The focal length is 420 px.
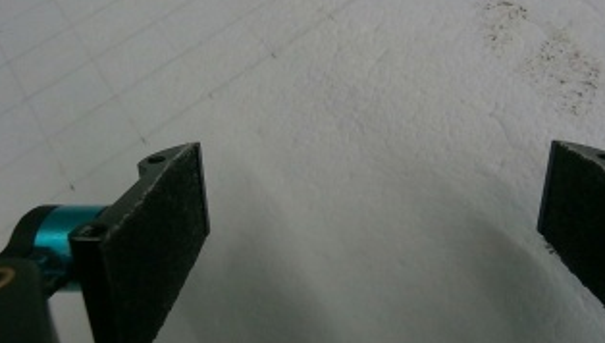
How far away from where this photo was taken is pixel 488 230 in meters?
0.103

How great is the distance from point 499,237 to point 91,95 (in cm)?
12.8

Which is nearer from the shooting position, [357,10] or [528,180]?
[528,180]

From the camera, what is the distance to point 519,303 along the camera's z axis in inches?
3.75

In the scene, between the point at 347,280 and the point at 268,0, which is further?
the point at 268,0

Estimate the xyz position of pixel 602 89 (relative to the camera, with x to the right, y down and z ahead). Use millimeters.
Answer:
(86, -23, 113)

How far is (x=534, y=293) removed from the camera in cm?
9.6

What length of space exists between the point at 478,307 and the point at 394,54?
0.076 meters

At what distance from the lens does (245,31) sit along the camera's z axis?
0.456 feet

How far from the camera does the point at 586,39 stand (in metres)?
0.120

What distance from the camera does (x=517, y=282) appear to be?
0.318ft

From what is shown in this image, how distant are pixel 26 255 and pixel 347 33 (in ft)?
0.340

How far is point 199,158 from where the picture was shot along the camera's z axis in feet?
0.304

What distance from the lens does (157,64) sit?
0.454 feet

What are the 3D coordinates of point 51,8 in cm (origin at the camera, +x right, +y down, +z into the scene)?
(-9.2, -6.0, 15.6)

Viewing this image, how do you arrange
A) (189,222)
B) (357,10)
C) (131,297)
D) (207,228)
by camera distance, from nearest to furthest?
(131,297) < (189,222) < (207,228) < (357,10)

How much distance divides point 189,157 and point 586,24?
0.125 meters

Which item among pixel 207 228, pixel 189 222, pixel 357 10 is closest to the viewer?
pixel 189 222

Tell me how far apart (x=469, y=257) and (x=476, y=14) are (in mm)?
79

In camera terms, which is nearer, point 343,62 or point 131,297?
point 131,297

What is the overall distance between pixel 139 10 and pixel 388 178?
0.352 feet

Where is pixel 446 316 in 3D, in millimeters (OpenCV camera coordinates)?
(33, 34, 97)

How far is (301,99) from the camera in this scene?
0.412 feet
